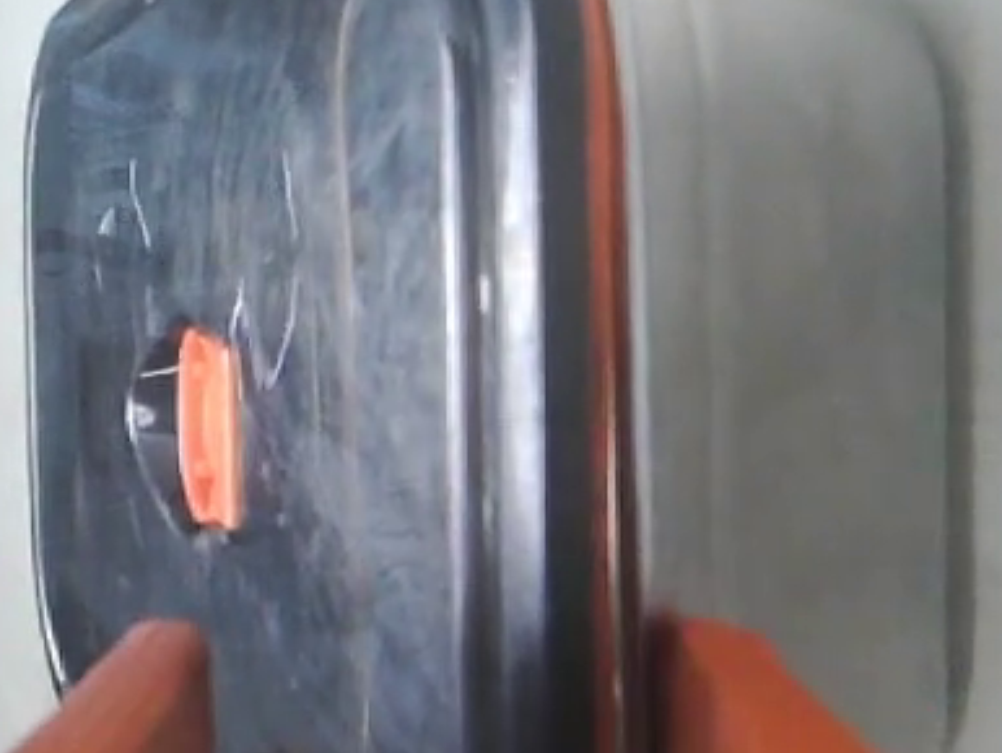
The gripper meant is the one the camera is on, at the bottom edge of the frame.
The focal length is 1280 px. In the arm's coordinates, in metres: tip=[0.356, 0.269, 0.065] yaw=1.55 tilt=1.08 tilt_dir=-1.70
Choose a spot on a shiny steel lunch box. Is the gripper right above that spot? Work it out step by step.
Shiny steel lunch box: pixel (780, 276)
Spot straight below the gripper: (466, 711)
Offset right in the picture ≈ -0.011 m (measured parallel to the ground, though from here the point appears right of the landing spot)
Offset up in the picture ≈ 0.038 m
Picture right, in the arm's axes = (cos(yaw), sin(yaw)) = (cos(1.55), sin(1.55)) = (0.021, 1.000)
Picture up, in the arm's axes = (-sin(yaw), cos(yaw)) = (-1.000, 0.021)
Move = offset right * picture right + offset up * picture up = -0.011 * (0.021, 1.000) + 0.038 * (-1.000, 0.021) = (-0.038, -0.010) m
Goal = tip + move = (0.356, 0.269) + (-0.038, -0.010) = (0.318, 0.259) m
Length of the move = sqrt((-0.038)^2 + (-0.010)^2) = 0.039 m
Lined up (within 0.02 m)? 0.039 >= 0.02, so no
